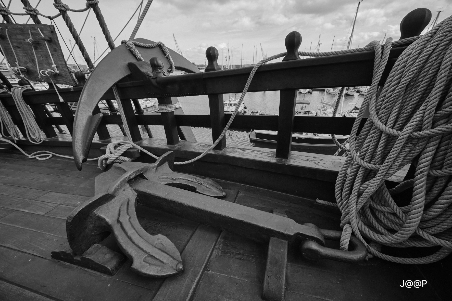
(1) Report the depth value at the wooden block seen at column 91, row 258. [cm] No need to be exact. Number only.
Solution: 96
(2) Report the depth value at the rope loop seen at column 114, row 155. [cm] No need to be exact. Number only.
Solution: 151
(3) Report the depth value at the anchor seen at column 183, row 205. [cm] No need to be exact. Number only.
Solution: 105
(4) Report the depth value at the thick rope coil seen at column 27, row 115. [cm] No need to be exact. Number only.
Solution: 223
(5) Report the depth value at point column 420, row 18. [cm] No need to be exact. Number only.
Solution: 93
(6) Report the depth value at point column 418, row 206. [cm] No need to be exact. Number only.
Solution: 87
